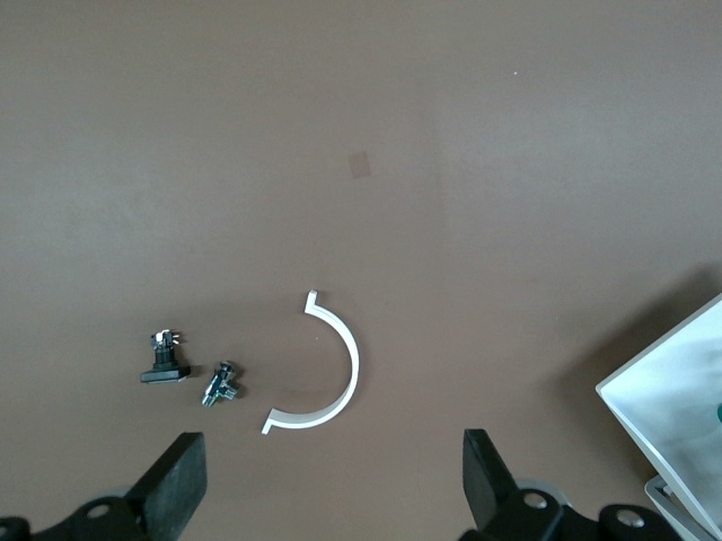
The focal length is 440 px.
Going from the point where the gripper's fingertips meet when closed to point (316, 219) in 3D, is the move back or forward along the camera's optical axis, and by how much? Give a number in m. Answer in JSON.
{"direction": "forward", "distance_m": 0.379}

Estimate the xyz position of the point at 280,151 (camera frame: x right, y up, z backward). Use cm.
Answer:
(-10.3, 15.2, -53.4)

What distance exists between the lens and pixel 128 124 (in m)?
0.532

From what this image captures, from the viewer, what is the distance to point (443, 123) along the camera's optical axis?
528 millimetres

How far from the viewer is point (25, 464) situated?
1.926 feet

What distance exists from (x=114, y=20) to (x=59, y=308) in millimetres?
362

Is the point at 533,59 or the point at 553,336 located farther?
the point at 553,336

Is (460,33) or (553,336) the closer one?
(460,33)

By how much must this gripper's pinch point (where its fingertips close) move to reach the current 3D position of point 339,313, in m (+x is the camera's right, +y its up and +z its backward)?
(-0.022, 0.013, -0.394)

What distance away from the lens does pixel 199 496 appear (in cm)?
14.3

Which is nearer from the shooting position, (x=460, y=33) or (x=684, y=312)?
(x=460, y=33)

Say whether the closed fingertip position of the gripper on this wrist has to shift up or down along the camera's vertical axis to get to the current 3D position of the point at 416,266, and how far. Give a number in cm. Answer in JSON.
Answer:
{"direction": "up", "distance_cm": 7.3}

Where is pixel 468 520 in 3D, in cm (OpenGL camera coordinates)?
(14.2, -33.3, -59.0)

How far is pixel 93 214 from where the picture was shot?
1.791ft

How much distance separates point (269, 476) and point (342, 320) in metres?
0.237

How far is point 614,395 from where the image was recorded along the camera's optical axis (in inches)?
20.07

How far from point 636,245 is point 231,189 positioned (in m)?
0.510

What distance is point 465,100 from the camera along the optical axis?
525 mm

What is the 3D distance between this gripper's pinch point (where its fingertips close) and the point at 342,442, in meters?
0.444

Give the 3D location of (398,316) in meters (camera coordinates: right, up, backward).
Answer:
(0.044, -0.052, -0.558)

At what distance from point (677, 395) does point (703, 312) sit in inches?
4.65

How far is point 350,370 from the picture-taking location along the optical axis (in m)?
0.566

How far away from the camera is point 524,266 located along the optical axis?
549 mm

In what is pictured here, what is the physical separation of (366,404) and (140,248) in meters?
0.351

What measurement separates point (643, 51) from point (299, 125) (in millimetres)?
420
